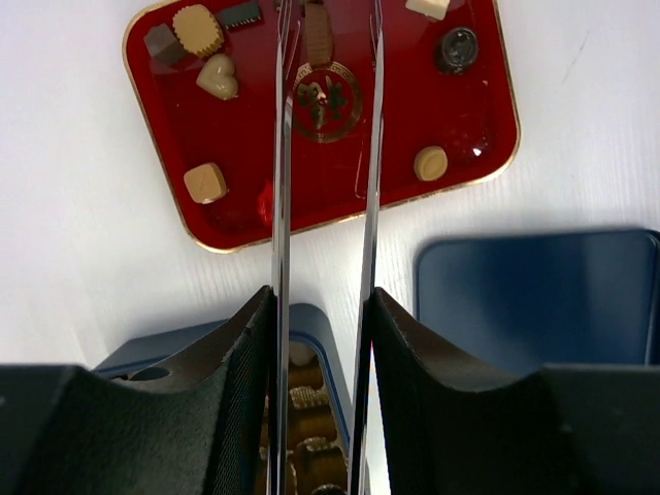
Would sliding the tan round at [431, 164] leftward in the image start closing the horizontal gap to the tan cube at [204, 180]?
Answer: yes
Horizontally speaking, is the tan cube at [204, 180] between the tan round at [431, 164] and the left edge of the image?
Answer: yes
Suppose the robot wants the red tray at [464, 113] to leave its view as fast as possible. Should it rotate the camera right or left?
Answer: left
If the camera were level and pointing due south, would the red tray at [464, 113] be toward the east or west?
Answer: west
